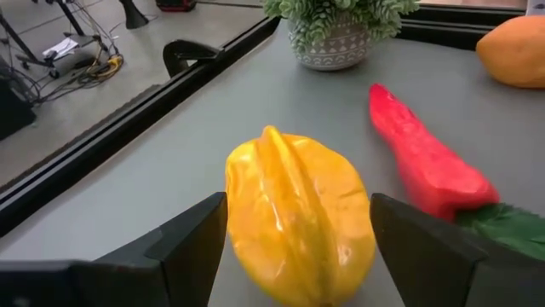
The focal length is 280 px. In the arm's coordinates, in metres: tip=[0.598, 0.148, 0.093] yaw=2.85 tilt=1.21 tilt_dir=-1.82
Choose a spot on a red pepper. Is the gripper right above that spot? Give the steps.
Red pepper: at (447, 186)
Where the gripper would land: (301, 210)
Error right in the picture: about 0.077 m
Error up in the picture: about 0.026 m
Picture right, in the arm's axes = (cos(yaw), sin(yaw)) = (cos(2.85), sin(2.85)) = (-0.958, 0.287)
Picture up, in the arm's axes = (-sin(yaw), cos(yaw)) = (-0.287, -0.958)
Move = error right * picture right + error up * picture up = 0.077 * (-0.958, 0.287) + 0.026 * (-0.287, -0.958) = (-0.081, -0.003) m
Target = tip + move = (0.598, 0.148) + (-0.081, -0.003) = (0.517, 0.145) m
Distance to move = sqrt((-0.081)^2 + (-0.003)^2) = 0.081 m
Lined up (within 0.02 m)? 0.081 >= 0.02, so no
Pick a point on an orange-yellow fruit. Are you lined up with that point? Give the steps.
Orange-yellow fruit: at (512, 46)
Where the gripper would land: (301, 210)
Error right in the picture: about 0.178 m
Error up in the picture: about 0.151 m
Picture right, in the arm's axes = (cos(yaw), sin(yaw)) = (cos(2.85), sin(2.85)) = (-0.958, 0.287)
Picture up, in the arm's axes = (-sin(yaw), cos(yaw)) = (-0.287, -0.958)
Move = error right * picture right + error up * picture up = 0.178 * (-0.958, 0.287) + 0.151 * (-0.287, -0.958) = (-0.214, -0.094) m
Target = tip + move = (0.598, 0.148) + (-0.214, -0.094) = (0.384, 0.054) m
Distance to move = sqrt((-0.214)^2 + (-0.094)^2) = 0.234 m
Lined up (within 0.02 m)? 0.234 >= 0.02, so no
